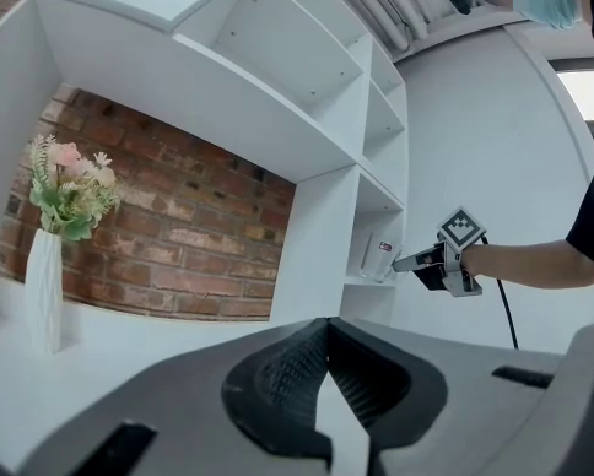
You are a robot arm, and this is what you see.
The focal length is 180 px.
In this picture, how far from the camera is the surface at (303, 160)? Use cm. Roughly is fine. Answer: 42cm
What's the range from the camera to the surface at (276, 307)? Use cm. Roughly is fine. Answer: 50cm
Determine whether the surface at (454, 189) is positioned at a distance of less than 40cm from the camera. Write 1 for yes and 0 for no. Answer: 0
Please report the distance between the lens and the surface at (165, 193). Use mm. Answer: 425mm
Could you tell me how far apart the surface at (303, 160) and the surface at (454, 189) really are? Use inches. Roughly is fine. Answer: 30in
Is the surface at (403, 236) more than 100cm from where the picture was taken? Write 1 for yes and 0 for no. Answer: 0
